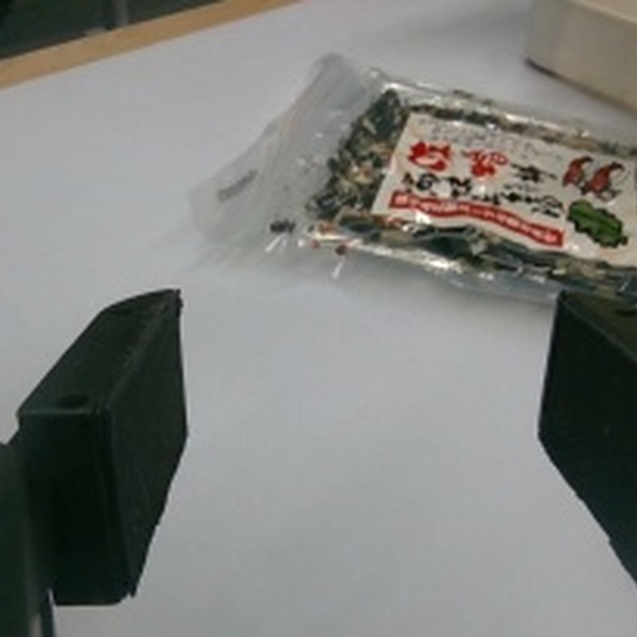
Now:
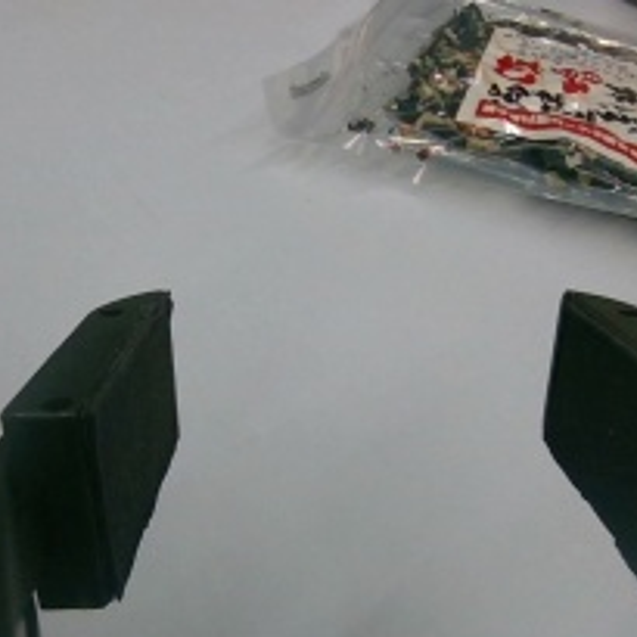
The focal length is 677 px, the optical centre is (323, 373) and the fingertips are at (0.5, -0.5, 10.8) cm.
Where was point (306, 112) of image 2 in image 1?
[232, 215]
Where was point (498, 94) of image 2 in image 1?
[411, 183]
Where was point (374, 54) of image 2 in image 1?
[295, 151]
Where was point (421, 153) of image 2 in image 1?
[338, 249]
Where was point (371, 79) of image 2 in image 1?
[292, 177]
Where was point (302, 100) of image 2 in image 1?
[229, 203]
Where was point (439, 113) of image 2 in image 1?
[356, 206]
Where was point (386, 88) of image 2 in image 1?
[306, 186]
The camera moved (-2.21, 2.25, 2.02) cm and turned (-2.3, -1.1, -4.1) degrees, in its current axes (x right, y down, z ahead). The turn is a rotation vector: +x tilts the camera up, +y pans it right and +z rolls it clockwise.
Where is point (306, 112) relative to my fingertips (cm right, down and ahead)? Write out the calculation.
Match in image 1: (232, 215)
Lens distortion: small
Without the rotation = (232, 215) rotated by (2.3, 1.1, 4.1) degrees = (257, 181)
Parallax in y = 181 - 112 = 69 px
Pixels from centre = 181 - 373 = -192 px
Depth = (focal length · move down - pixels from centre · move ahead) / parallax = (677 · 2.25 - (-192) · 2.02) / 69 = (1523.25 - (-387.84)) / 69 = 1911.09 / 69 = 27.7 cm
Right of the camera = (x - centre x) · depth / focal length = (306 - 323) · 27.7 / 677 = -0.7 cm
Down from the camera = (y - centre y) · depth / focal length = (112 - 373) · 27.7 / 677 = -10.7 cm
Offset = (right, down, depth) - fingertips = (-0.7, -10.7, 27.7) - (0.5, -0.5, 10.8) = (-1.2, -10.2, 16.9) cm
If I closed now, would that point be between the fingertips? no
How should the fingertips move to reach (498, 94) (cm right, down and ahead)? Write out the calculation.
Match in image 1: (411, 183)
Lens distortion: small
Without the rotation = (411, 183) rotated by (2.3, 1.1, 4.1) degrees = (440, 160)
Parallax in y = 160 - 94 = 66 px
Pixels from centre = 160 - 373 = -213 px
Depth = (focal length · move down - pixels from centre · move ahead) / parallax = (677 · 2.25 - (-213) · 2.02) / 66 = (1523.25 - (-430.26)) / 66 = 1953.51 / 66 = 29.6 cm
Right of the camera = (x - centre x) · depth / focal length = (498 - 323) · 29.6 / 677 = 7.7 cm
Down from the camera = (y - centre y) · depth / focal length = (94 - 373) · 29.6 / 677 = -12.2 cm
Offset = (right, down, depth) - fingertips = (7.7, -12.2, 29.6) - (0.5, -0.5, 10.8) = (7.2, -11.7, 18.8) cm
If I closed now, would that point be between the fingertips? no
